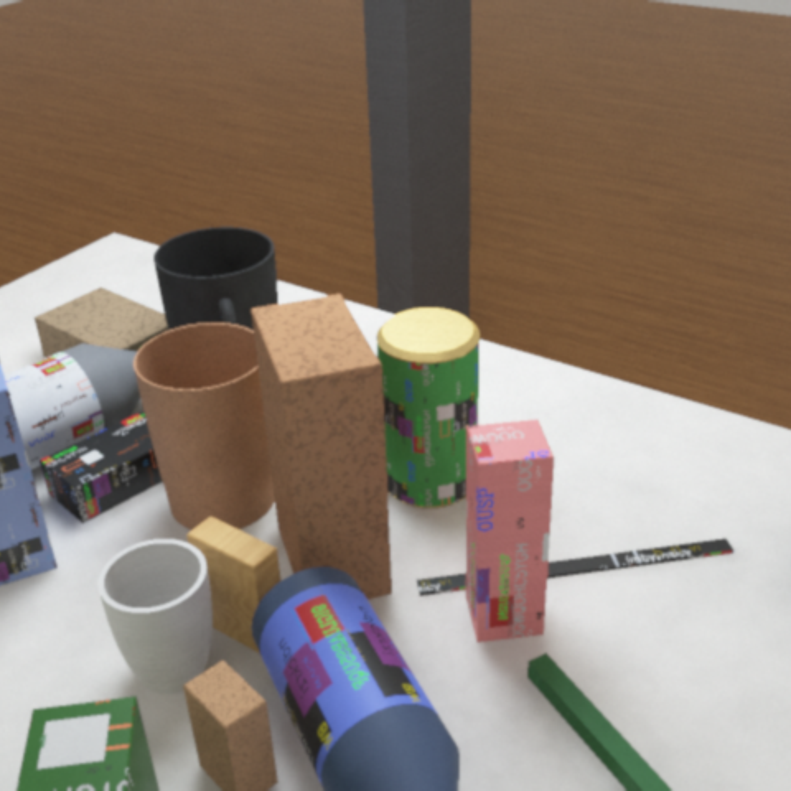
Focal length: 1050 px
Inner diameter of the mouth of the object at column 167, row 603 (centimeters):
5
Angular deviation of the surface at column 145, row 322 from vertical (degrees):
90
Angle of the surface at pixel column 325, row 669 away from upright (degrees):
65
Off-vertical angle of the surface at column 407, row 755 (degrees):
61
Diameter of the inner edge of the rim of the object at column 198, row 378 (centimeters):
8
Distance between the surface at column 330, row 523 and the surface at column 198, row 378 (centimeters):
17
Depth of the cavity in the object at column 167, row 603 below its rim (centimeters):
7
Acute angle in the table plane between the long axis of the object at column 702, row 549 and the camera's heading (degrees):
82
